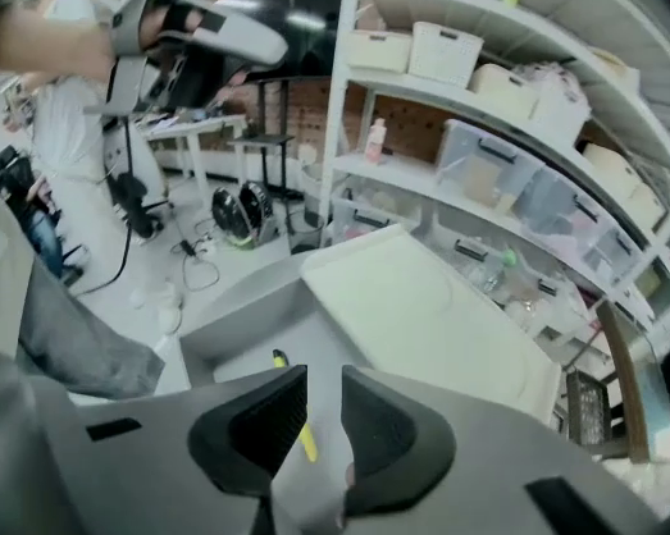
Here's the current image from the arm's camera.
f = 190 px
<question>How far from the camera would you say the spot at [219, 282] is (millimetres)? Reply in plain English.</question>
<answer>The estimated depth of the spot at [219, 282] from the camera is 1189 mm.</answer>
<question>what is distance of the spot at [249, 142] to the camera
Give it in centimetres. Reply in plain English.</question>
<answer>The spot at [249, 142] lies at roughly 108.5 cm from the camera.</answer>
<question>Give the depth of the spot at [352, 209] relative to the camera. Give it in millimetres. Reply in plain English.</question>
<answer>In this image, the depth of the spot at [352, 209] is roughly 885 mm.</answer>
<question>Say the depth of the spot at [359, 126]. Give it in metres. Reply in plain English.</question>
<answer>The spot at [359, 126] lies at roughly 1.265 m from the camera.</answer>
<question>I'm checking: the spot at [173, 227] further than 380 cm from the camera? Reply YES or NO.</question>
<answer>NO</answer>
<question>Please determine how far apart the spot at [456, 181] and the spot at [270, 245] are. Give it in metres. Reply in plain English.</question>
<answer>The straight-line distance between the spot at [456, 181] and the spot at [270, 245] is 1.259 m.</answer>
